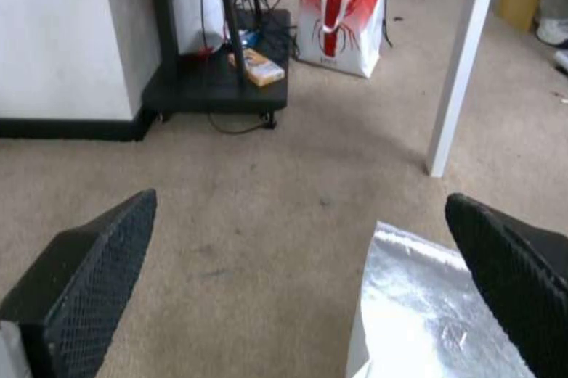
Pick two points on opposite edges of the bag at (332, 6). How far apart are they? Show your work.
Real size ≈ 28.1 cm
Edge pixels: (300, 4), (383, 11)
Size in the image = √((383 − 300)² + (11 − 4)²) = 83 px
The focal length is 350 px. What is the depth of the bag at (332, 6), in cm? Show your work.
Depth = focal length × real size / size in the image = 350 × 28.1 / 83 = 118.5 cm
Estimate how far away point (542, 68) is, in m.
1.281
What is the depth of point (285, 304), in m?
0.620
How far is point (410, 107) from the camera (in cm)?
109.7
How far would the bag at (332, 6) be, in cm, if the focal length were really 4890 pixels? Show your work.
Depth = focal length × real size / size in the image = 4890 × 28.1 / 83 = 1655.5 cm
